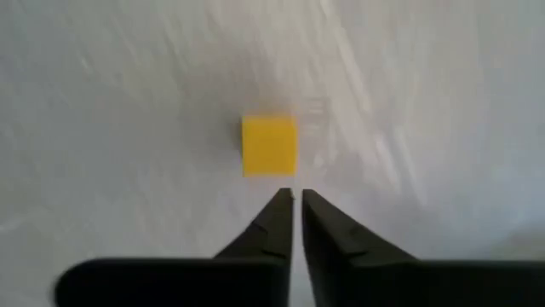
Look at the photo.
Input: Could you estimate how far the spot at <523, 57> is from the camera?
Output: The spot at <523, 57> is at a depth of 7.2 inches.
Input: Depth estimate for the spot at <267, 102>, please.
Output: The spot at <267, 102> appears at a camera distance of 7.2 inches.
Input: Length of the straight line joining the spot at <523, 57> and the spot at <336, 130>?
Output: The direct distance between the spot at <523, 57> and the spot at <336, 130> works out to 5.2 inches.
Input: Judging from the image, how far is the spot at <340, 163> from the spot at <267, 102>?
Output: The distance of the spot at <340, 163> from the spot at <267, 102> is about 2.6 inches.
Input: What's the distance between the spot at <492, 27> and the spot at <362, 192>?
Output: Taking depth into account, the spot at <492, 27> and the spot at <362, 192> are 5.4 inches apart.
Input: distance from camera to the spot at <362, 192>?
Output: From the viewpoint of this photo, the spot at <362, 192> is 7.9 inches away.
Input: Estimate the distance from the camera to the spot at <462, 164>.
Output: Looking through the camera, the spot at <462, 164> is about 7.8 inches away.
